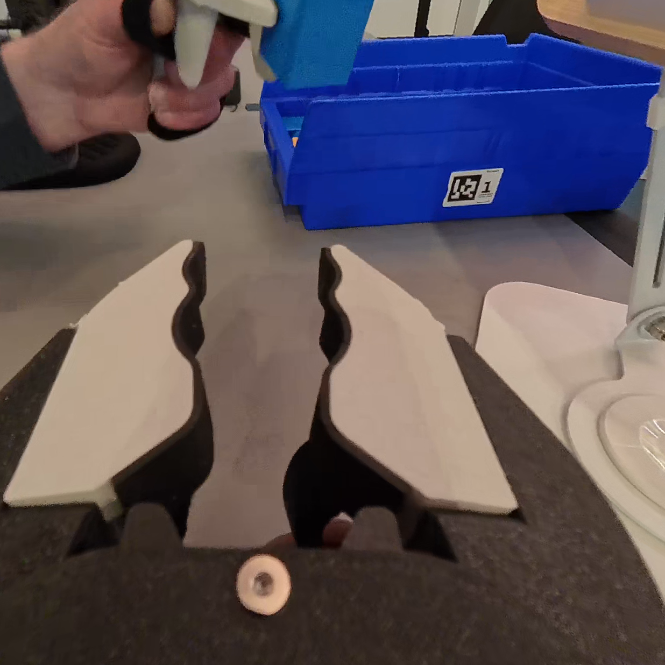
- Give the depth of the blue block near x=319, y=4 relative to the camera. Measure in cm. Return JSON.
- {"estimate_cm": 15.0}
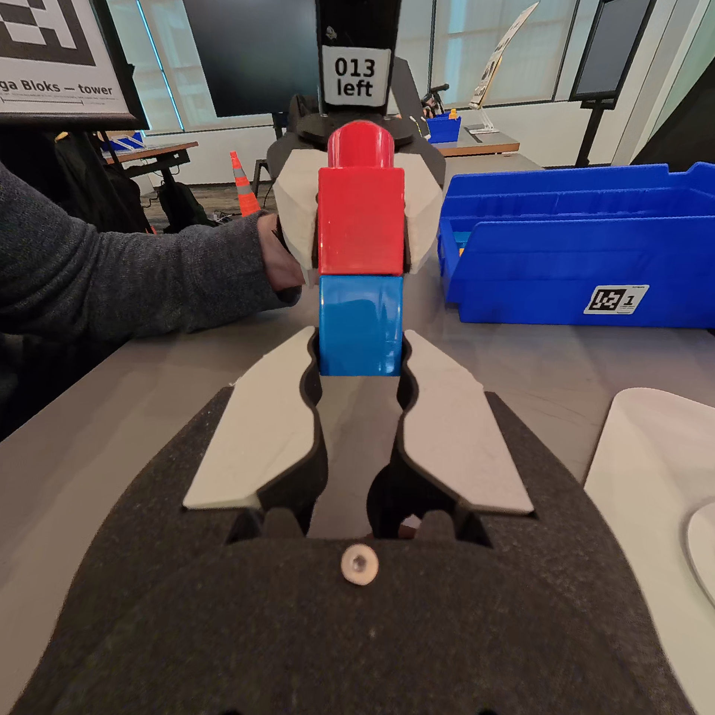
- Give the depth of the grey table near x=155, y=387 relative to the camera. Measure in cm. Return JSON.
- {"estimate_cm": 27.0}
